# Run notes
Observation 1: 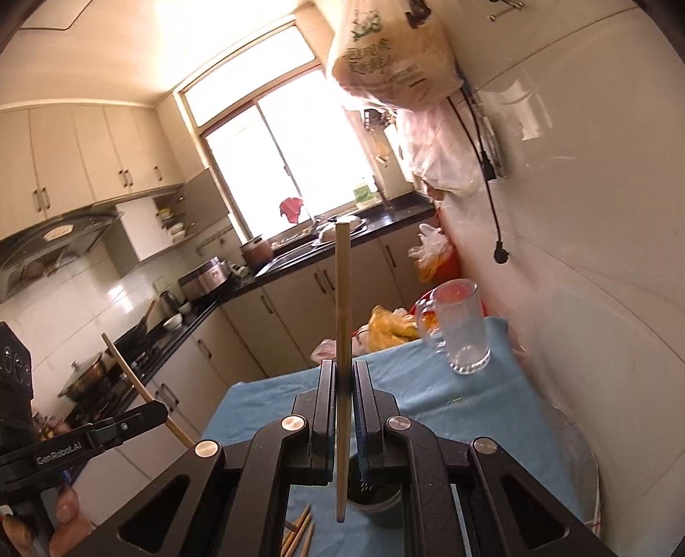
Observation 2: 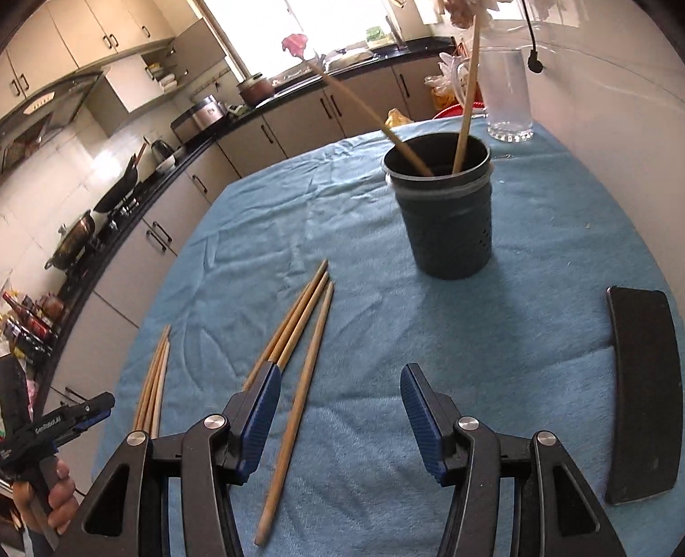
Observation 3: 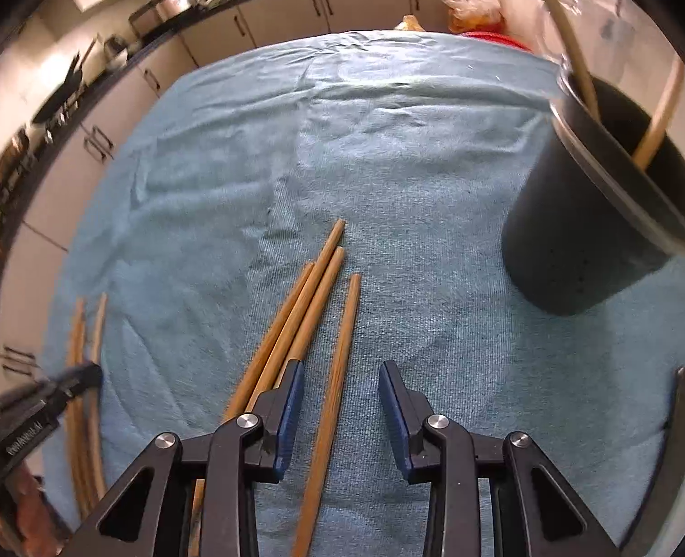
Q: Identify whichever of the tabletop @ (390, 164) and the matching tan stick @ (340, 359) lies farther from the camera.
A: tabletop
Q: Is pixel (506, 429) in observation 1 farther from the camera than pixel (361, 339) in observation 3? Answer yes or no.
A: Yes
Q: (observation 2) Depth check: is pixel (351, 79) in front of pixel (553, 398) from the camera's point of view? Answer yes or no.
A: No
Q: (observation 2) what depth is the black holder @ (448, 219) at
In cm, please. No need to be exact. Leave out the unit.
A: 18
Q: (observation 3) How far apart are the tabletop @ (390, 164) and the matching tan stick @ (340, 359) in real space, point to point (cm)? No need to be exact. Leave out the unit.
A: 12
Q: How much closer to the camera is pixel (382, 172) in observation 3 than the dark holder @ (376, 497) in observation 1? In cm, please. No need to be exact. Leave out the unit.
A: 6
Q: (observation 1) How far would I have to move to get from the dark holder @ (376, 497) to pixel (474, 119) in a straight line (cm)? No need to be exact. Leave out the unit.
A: 61
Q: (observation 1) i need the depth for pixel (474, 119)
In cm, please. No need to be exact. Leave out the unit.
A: 42
